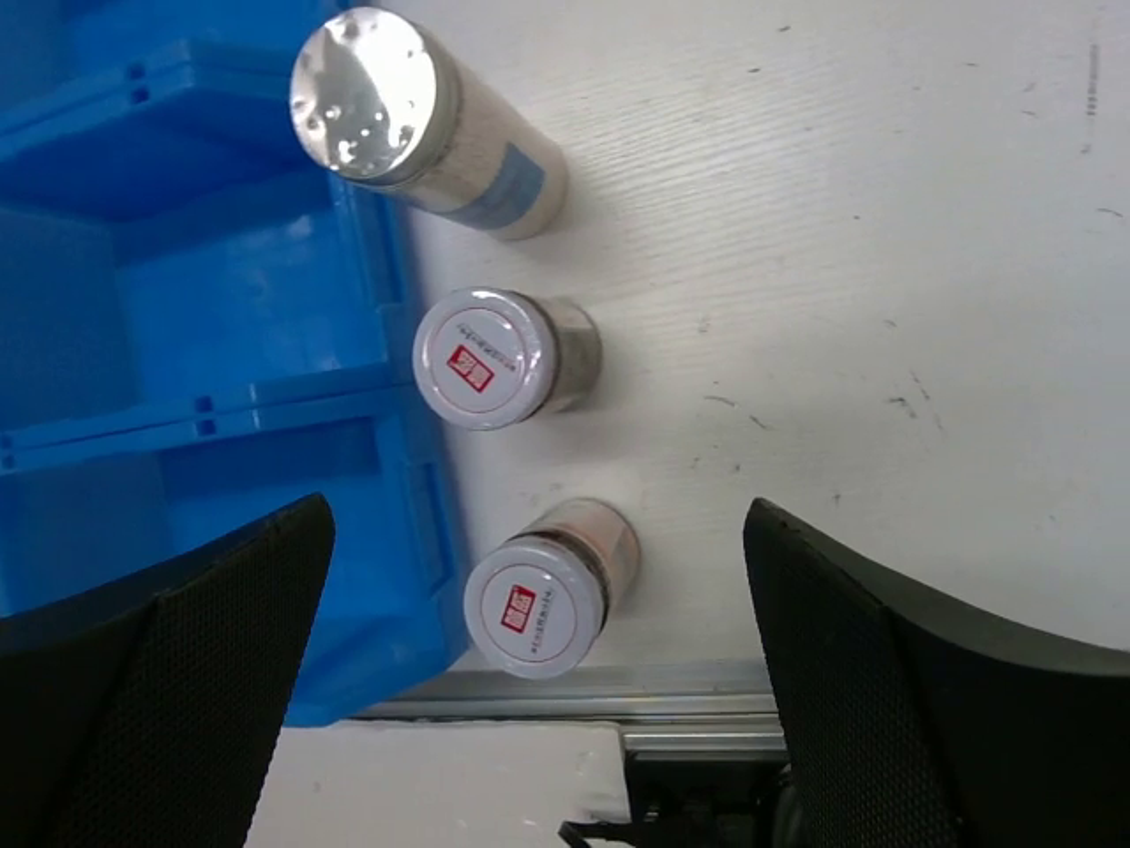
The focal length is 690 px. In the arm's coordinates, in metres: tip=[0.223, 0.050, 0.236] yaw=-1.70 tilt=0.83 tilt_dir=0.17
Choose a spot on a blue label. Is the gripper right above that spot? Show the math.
Blue label: pixel (507, 198)
Where the gripper would land: (685, 423)
Gap right in the image: about -0.070 m
Gap up in the image: about 0.103 m
Image right, in the arm's axes = (cos(yaw), sin(yaw)) = (cos(-1.70), sin(-1.70)) = (-0.129, -0.992)
Image up, in the arm's axes = (-sin(yaw), cos(yaw)) = (0.992, -0.129)
Move = gap right * image right + gap up * image up = -0.070 * (-0.129, -0.992) + 0.103 * (0.992, -0.129) = (0.111, 0.056) m
Goal = tip + move = (0.223, 0.050) + (0.111, 0.056) = (0.334, 0.106) m
Length of the move = sqrt(0.111^2 + 0.056^2) = 0.124 m
Lined up (within 0.02 m)? 0.124 >= 0.02, so no
